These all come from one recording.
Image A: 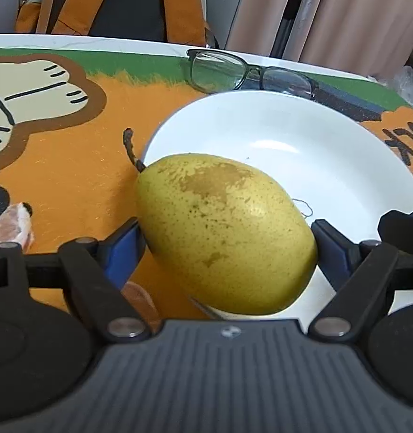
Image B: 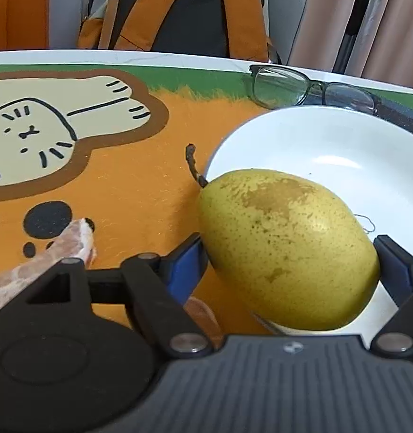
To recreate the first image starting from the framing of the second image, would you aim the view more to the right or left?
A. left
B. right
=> B
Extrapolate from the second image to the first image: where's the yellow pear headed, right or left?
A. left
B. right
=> A
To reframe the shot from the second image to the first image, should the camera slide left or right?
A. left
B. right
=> B
